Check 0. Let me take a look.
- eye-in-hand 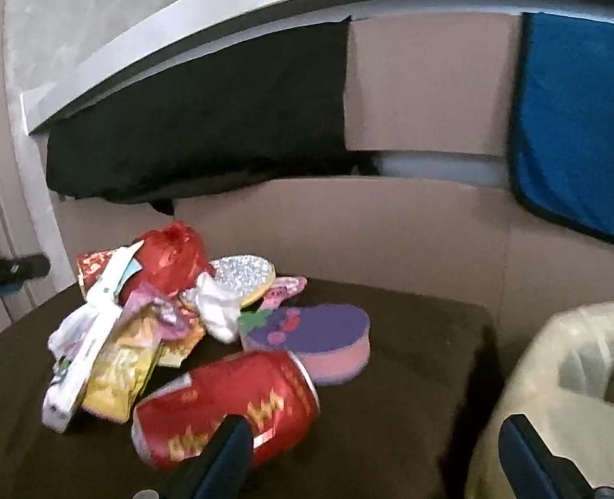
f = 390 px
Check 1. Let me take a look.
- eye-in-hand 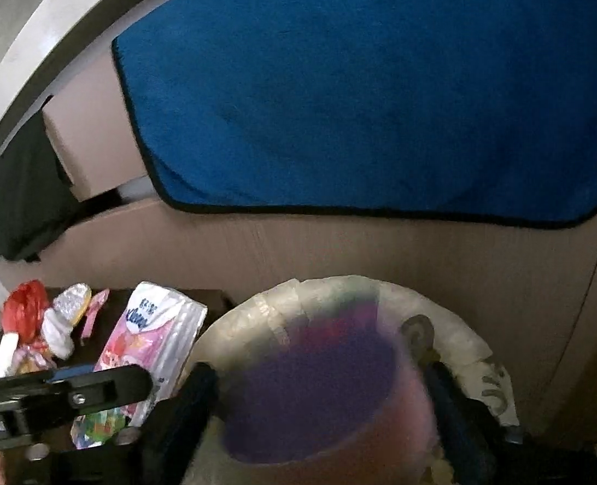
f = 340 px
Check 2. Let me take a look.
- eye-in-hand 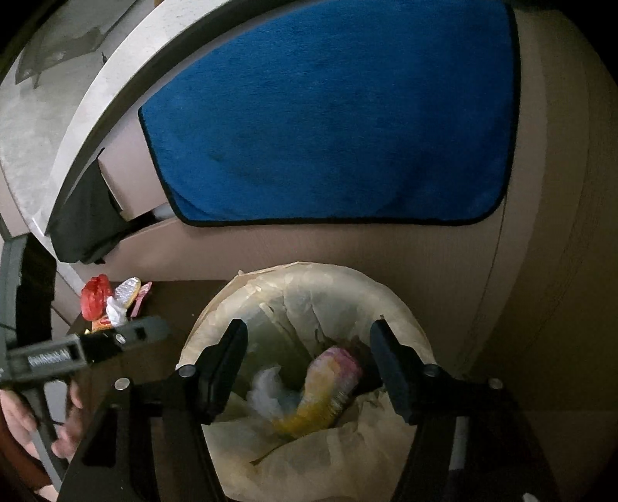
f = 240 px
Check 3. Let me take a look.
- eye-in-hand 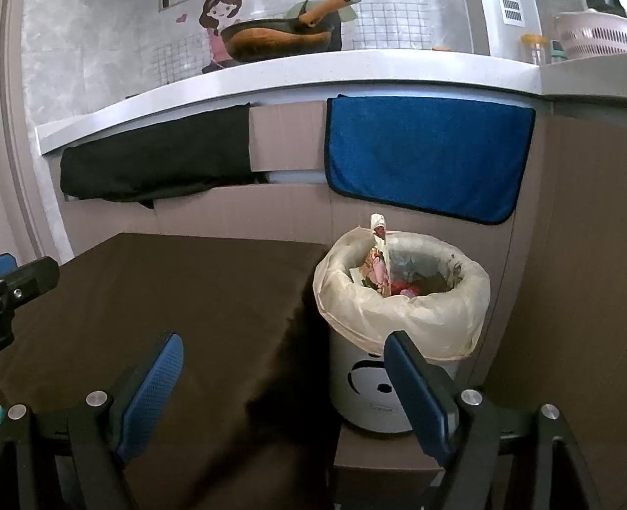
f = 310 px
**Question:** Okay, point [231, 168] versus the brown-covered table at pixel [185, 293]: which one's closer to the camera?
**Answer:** brown-covered table at pixel [185, 293]

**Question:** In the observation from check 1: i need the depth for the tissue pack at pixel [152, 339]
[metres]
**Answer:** 0.157

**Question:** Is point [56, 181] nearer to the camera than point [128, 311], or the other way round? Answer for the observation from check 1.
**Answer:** point [128, 311]

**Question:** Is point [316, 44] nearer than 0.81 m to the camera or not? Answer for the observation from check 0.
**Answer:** Yes.

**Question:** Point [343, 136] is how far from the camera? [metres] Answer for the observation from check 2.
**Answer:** 0.168

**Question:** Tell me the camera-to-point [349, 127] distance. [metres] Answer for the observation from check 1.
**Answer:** 0.203

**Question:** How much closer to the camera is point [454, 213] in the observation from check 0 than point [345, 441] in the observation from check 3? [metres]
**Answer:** 0.135

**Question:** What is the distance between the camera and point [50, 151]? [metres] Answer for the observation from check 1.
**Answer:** 0.295

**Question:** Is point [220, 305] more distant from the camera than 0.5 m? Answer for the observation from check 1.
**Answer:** No.

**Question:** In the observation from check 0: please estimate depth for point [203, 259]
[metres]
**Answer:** 0.387

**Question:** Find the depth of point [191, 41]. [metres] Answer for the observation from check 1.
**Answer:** 0.192

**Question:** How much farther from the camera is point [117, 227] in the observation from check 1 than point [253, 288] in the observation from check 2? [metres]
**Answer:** 0.095

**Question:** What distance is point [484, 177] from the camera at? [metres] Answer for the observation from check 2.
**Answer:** 0.154

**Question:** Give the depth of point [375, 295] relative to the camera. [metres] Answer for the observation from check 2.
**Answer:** 0.203

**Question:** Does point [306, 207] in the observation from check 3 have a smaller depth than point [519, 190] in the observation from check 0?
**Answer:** No.

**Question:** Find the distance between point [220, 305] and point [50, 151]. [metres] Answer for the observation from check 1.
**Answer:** 0.269

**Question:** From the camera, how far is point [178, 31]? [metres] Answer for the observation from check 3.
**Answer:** 0.945

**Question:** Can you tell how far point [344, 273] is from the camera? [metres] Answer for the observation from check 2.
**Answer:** 0.233

